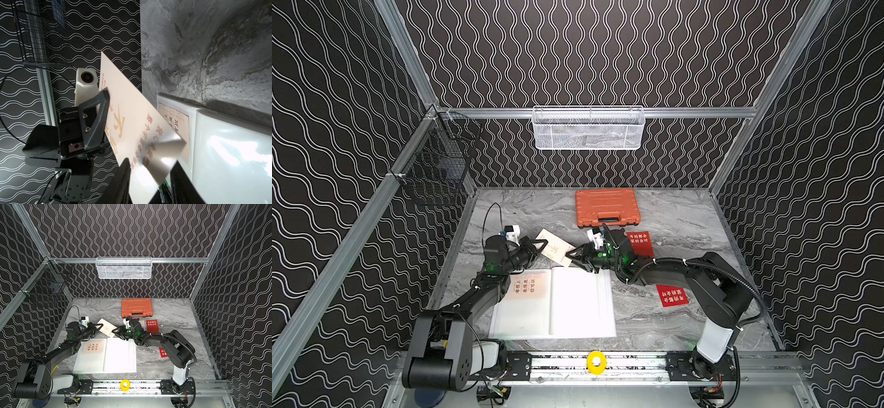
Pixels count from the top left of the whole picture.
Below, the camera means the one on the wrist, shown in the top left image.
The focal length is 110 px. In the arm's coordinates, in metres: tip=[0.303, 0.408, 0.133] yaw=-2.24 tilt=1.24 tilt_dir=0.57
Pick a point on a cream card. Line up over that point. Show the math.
Cream card: at (133, 115)
Where the gripper would land: (151, 164)
Gap right in the picture ~ -0.016 m
Gap up in the picture ~ 0.036 m
Picture right, in the arm's axes = (cos(yaw), sin(yaw)) = (cos(-2.24), sin(-2.24)) = (-0.620, -0.784)
Picture up, in the arm's axes = (-sin(yaw), cos(yaw)) = (0.784, -0.620)
Move = gap right * picture right + gap up * picture up = -0.016 * (-0.620, -0.784) + 0.036 * (0.784, -0.620) = (0.038, -0.010) m
Goal = tip + move = (0.303, 0.408) + (0.038, -0.010) = (0.341, 0.398) m
Length of the move = sqrt(0.038**2 + (-0.010)**2) = 0.039 m
Lined up to begin with (within 0.02 m)? 0.039 >= 0.02, so no
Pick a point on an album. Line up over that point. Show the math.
Album: at (239, 158)
Where the gripper would land: (151, 164)
Gap right in the picture ~ 0.005 m
Gap up in the picture ~ -0.015 m (measured parallel to the ground, though from here the point appears above the landing spot)
Picture right, in the arm's axes = (cos(yaw), sin(yaw)) = (cos(-2.24), sin(-2.24)) = (-0.620, -0.784)
Picture up, in the arm's axes = (-sin(yaw), cos(yaw)) = (0.784, -0.620)
Move = gap right * picture right + gap up * picture up = 0.005 * (-0.620, -0.784) + (-0.015) * (0.784, -0.620) = (-0.015, 0.005) m
Goal = tip + move = (0.303, 0.408) + (-0.015, 0.005) = (0.288, 0.413) m
Length of the move = sqrt((-0.015)**2 + 0.005**2) = 0.016 m
Lined up to begin with (within 0.02 m)? 0.016 < 0.02, so yes
